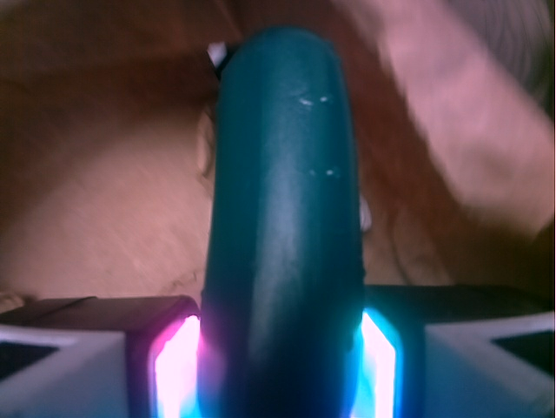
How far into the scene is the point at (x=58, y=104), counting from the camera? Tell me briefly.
13.0 cm, roughly.
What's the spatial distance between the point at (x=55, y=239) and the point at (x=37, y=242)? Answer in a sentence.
That's roughly 0.9 cm.
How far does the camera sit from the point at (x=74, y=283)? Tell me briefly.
Maybe 13.2 cm.
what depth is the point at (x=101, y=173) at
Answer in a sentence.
The point at (x=101, y=173) sits about 14.4 cm away.
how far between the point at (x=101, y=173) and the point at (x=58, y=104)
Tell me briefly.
Best guess: 3.8 cm.
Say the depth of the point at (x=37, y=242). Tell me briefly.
13.3 cm or so.
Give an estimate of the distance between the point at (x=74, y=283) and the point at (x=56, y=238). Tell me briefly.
Roughly 2.4 cm.
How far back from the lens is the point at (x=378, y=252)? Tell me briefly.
Estimated at 15.3 cm.
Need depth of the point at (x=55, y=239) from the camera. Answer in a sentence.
I'd estimate 13.5 cm.
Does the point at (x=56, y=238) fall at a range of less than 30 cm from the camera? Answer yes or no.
yes
